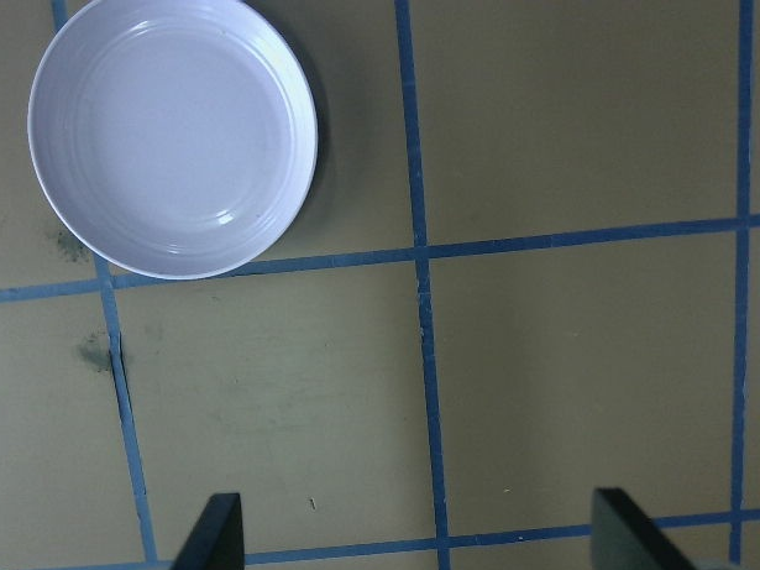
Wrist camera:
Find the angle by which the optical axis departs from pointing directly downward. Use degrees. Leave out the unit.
9
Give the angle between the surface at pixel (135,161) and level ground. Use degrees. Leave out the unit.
2
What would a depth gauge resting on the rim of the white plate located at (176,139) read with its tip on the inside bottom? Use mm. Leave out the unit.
22
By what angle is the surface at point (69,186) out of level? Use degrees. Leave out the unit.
38
